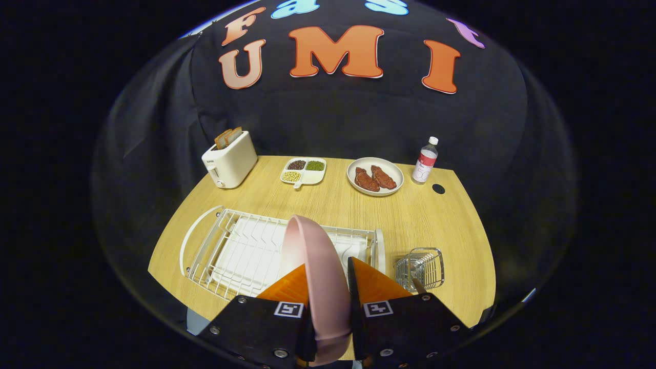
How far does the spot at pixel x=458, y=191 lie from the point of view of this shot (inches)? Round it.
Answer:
About 20 inches
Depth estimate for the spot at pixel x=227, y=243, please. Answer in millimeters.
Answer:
About 344 millimeters
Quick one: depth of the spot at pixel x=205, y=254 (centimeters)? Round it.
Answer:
About 31 centimeters
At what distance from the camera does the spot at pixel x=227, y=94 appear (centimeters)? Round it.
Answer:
About 55 centimeters
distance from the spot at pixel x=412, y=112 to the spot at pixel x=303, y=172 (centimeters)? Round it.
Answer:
About 48 centimeters
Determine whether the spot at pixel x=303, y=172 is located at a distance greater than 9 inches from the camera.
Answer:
Yes
